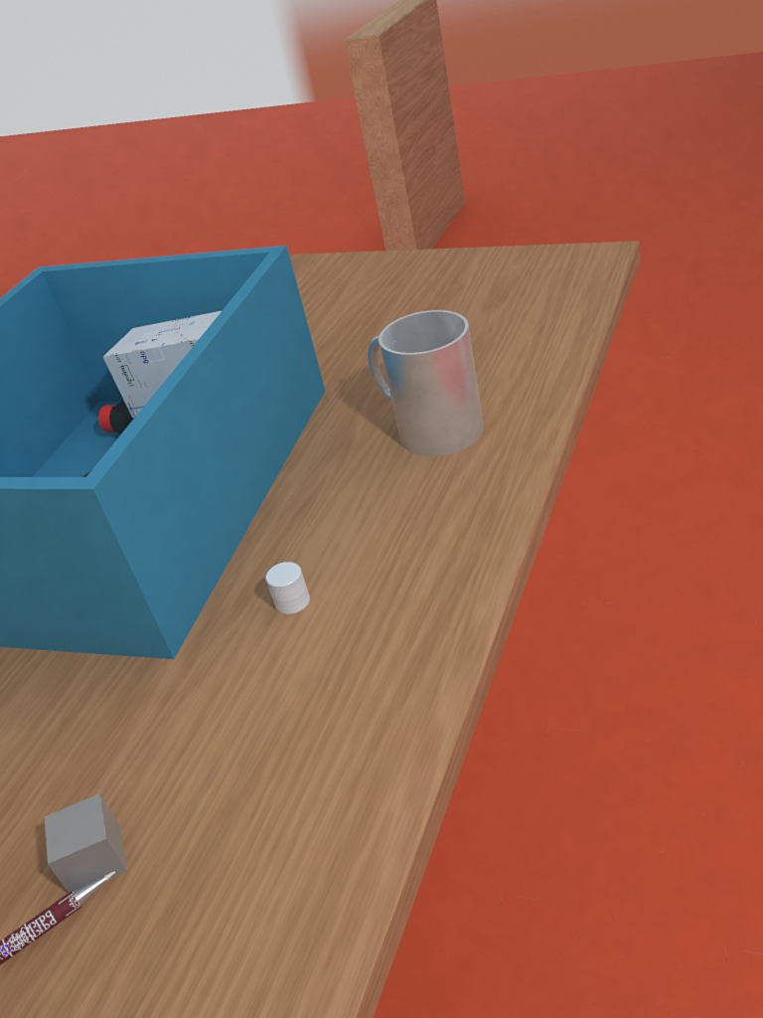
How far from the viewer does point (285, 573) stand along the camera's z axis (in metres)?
0.744

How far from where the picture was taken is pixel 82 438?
1047mm

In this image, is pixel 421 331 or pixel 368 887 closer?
pixel 368 887

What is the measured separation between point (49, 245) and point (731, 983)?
3.896 m

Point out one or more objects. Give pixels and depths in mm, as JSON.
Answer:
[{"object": "block", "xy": [83, 843], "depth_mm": 569}, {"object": "mug", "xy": [429, 381], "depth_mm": 839}]

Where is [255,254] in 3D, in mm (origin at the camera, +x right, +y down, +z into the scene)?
(-126, -255, 930)

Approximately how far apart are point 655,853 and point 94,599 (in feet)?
3.152

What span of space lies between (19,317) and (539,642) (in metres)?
1.068

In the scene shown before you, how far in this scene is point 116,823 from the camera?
2.007 ft

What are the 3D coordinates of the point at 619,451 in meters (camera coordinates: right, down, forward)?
(0.535, -0.128, 2.091)

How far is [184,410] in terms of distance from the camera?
2.453ft

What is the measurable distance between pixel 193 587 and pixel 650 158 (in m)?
3.273

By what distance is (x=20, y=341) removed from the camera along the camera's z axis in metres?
0.981

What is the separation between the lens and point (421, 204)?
309.2 centimetres

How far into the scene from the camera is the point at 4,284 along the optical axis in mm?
3785

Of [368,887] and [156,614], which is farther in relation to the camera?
[156,614]

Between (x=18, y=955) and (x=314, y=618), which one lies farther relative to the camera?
(x=314, y=618)

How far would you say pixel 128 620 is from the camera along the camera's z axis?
0.720 metres
